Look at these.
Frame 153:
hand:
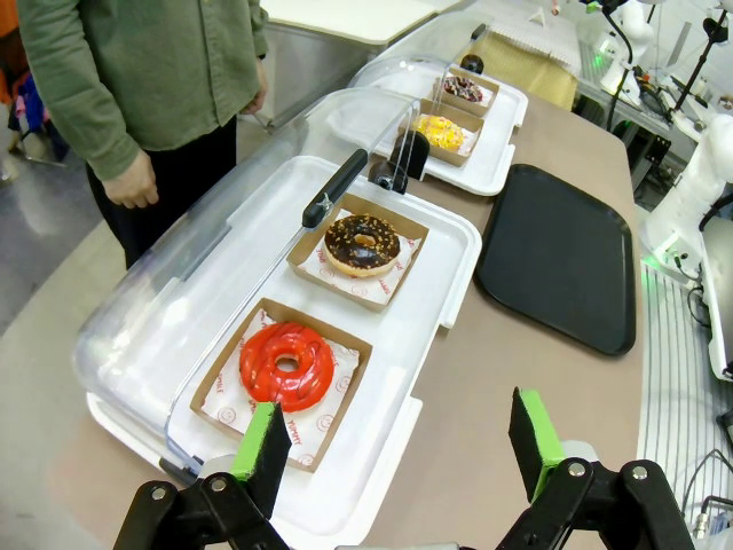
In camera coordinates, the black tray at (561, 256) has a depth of 23.5 inches.
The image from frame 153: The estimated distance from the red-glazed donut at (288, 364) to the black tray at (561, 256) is 17.5 inches.
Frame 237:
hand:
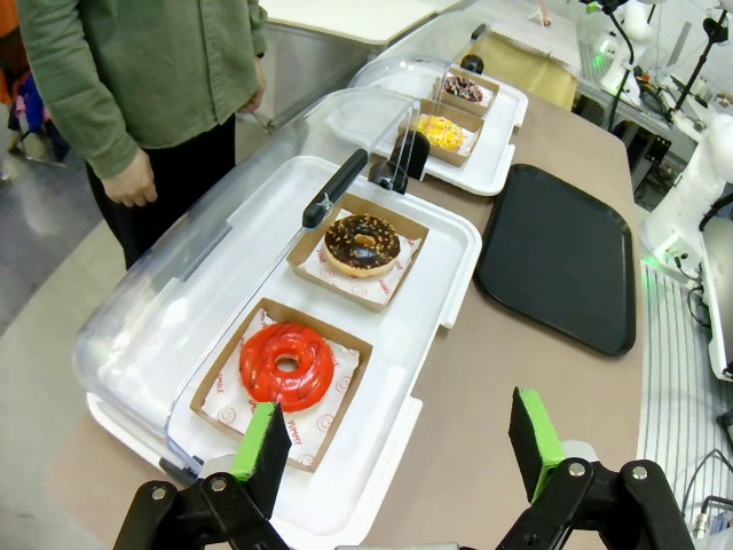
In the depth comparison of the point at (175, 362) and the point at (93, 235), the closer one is the point at (175, 362).
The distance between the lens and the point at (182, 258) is 17.3 inches.
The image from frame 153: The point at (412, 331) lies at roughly 18.8 inches from the camera.
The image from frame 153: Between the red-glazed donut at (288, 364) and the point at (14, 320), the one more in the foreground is the red-glazed donut at (288, 364).
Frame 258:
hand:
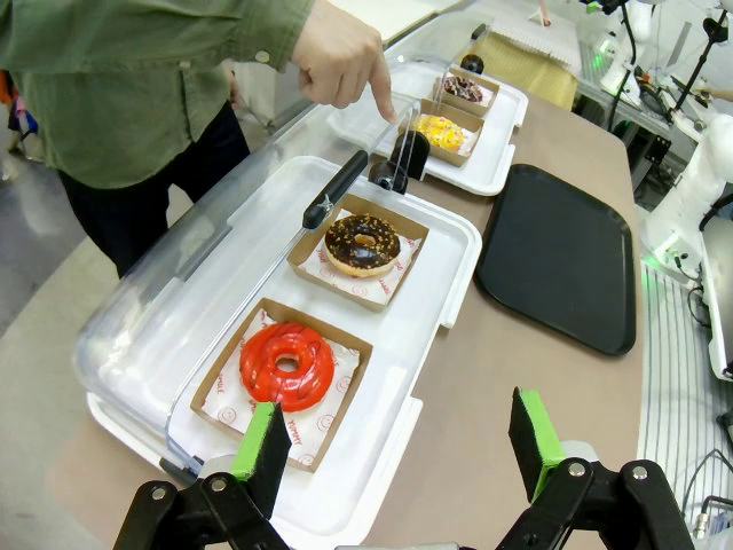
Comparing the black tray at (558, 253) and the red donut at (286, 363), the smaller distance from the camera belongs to the red donut.
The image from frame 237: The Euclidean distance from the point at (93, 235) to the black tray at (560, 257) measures 66.1 inches.
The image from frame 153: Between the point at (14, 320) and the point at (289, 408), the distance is 59.0 inches.
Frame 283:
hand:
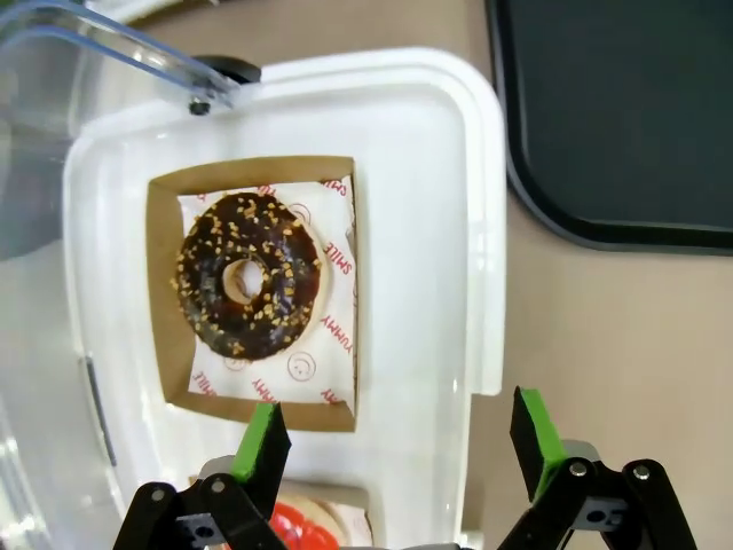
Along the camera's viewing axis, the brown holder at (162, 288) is 9.5 inches out.
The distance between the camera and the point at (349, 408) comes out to 9.3 inches.
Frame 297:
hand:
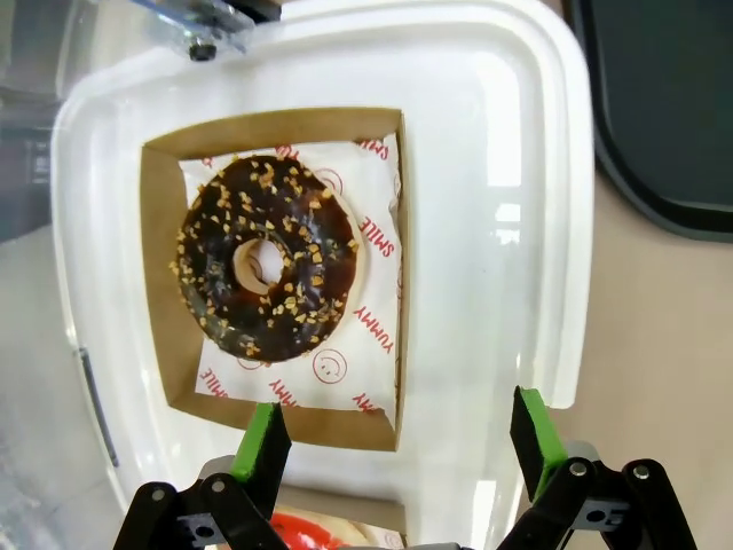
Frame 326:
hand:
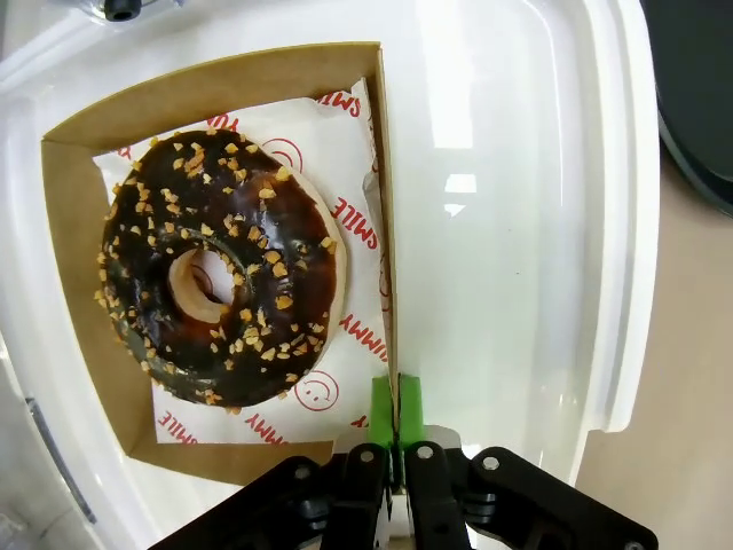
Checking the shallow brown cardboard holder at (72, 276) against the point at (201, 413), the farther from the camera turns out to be the point at (201, 413).
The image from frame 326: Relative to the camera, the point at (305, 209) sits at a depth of 4.5 inches.
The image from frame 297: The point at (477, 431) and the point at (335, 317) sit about 3.9 inches from each other.
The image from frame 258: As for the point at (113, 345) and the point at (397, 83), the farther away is the point at (397, 83).
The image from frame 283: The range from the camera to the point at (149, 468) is 11.5 inches.
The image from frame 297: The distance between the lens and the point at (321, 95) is 7.3 inches.
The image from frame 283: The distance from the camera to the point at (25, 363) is 8.6 inches.
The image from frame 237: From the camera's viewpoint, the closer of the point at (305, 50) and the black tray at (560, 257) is the black tray at (560, 257).
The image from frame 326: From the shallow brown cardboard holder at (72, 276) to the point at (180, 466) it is 3.7 inches.
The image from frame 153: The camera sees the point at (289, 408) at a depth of 14.9 inches.
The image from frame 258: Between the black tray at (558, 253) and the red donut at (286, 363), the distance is 17.4 inches.
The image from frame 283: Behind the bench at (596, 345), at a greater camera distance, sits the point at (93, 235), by 2.1 inches.
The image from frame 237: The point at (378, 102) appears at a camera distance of 17.2 inches.
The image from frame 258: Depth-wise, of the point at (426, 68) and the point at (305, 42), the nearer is the point at (305, 42).
